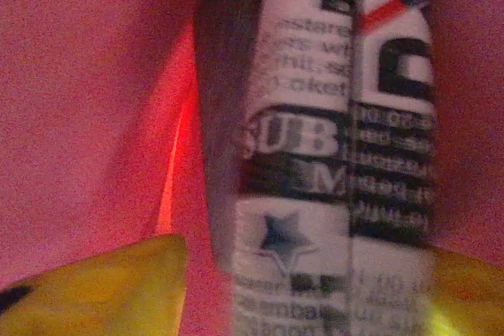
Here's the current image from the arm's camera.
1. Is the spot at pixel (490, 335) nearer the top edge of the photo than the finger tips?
No.
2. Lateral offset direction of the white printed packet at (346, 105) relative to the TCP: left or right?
Right.
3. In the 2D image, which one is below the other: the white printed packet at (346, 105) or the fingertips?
The fingertips.
